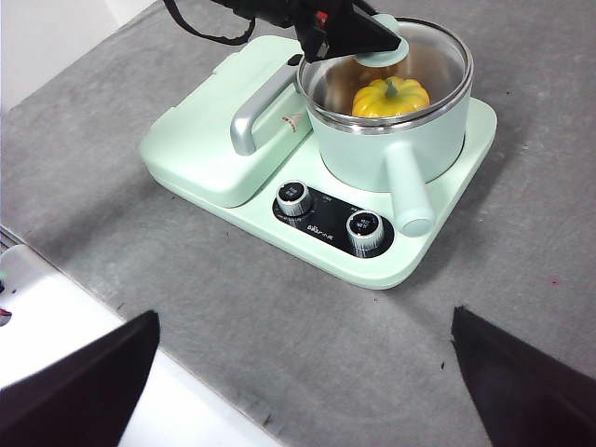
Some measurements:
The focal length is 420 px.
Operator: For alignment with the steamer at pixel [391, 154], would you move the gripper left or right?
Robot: Right.
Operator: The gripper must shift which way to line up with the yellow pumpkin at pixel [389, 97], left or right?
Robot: Right.
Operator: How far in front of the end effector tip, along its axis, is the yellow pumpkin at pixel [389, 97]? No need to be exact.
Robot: Roughly 34 centimetres.
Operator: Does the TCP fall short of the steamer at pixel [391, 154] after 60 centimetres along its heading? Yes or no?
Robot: No.
